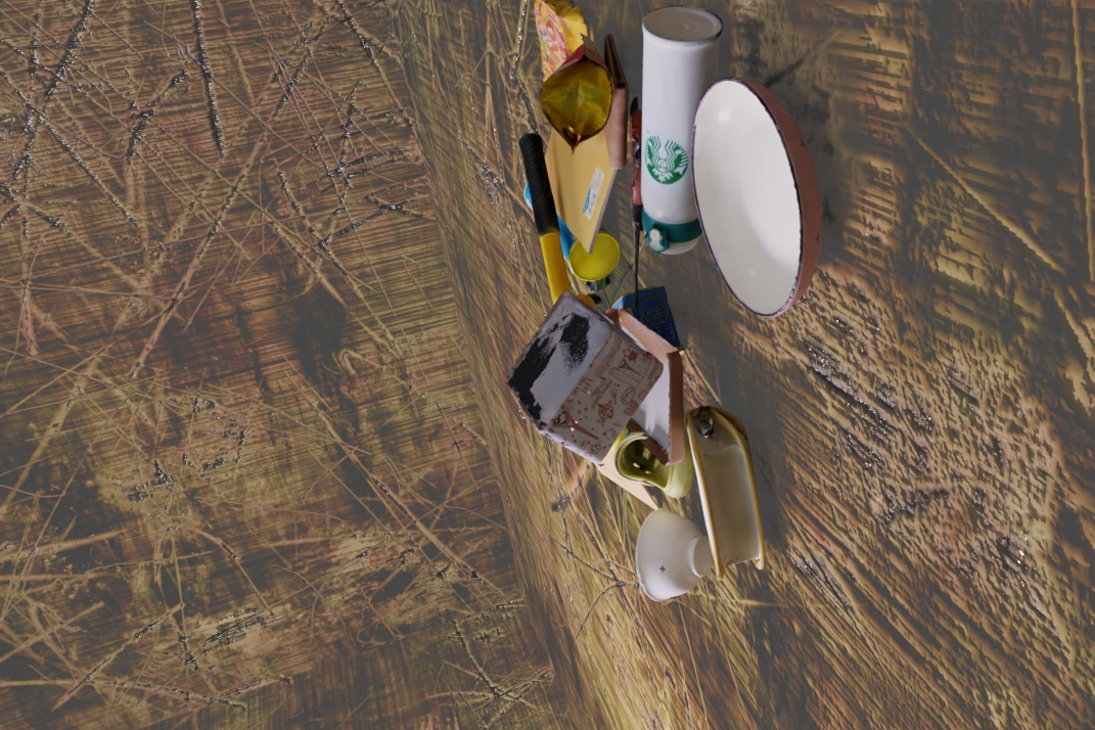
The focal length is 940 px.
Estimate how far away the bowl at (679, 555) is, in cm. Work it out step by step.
Edge pixels: (662, 508), (662, 602)
True size across the line of sight ≈ 11.9 cm
Size in pixels = 602 − 508 = 94 px
Distance = focal length × true size / size in pixels = 940 × 11.9 / 94 = 119.0 cm
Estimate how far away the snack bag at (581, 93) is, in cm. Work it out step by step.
Edge pixels: (550, 124), (608, 70)
True size across the line of sight ≈ 8.6 cm
Size in pixels = √((608 − 550)² + (124 − 70)²) = 79 px
Distance = focal length × true size / size in pixels = 940 × 8.6 / 79 = 102.3 cm
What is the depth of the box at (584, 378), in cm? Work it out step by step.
Edge pixels: (518, 361), (669, 447)
True size across the line of sight ≈ 19.1 cm
Size in pixels = √((669 − 518)² + (447 − 361)²) = 174 px
Distance = focal length × true size / size in pixels = 940 × 19.1 / 174 = 103.2 cm
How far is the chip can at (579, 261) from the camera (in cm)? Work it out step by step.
Edge pixels: (523, 194), (616, 269)
True size across the line of sight ≈ 16.3 cm
Size in pixels = √((616 − 523)² + (269 − 194)²) = 119 px
Distance = focal length × true size / size in pixels = 940 × 16.3 / 119 = 128.8 cm
